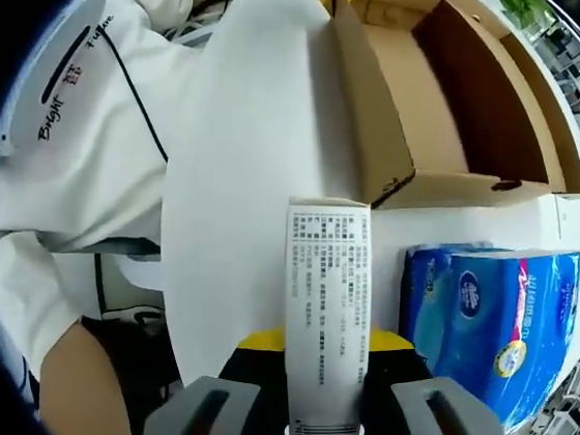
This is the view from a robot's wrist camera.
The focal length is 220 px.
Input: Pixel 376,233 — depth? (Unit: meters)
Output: about 0.171m
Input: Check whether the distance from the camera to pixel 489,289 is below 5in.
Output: yes
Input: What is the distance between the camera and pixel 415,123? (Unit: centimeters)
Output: about 18.0cm
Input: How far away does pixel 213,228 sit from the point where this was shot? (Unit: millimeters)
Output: about 182mm
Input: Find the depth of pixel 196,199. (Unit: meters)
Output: about 0.187m
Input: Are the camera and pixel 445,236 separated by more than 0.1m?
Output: yes
